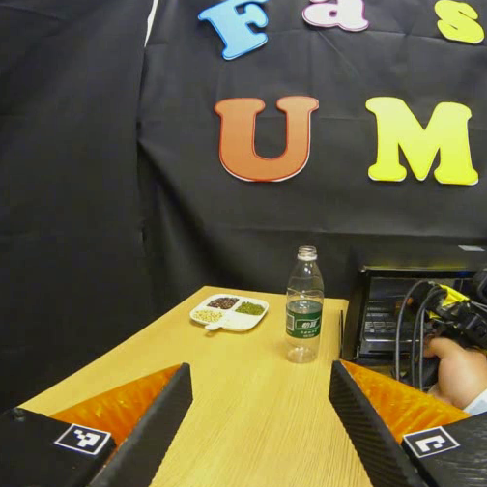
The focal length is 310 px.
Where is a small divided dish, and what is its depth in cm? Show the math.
Pixel: (218, 314)
Edge pixels: (191, 310), (266, 313)
Size in the image = sqrt((266 - 191)^2 + (313 - 310)^2) = 75 px
Physical size: about 16.6 cm
Depth = focal length * physical size / size in the image = 310 * 16.6 / 75 = 68.6 cm
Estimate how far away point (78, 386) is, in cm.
34.1
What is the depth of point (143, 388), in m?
0.110
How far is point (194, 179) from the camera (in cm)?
89.7
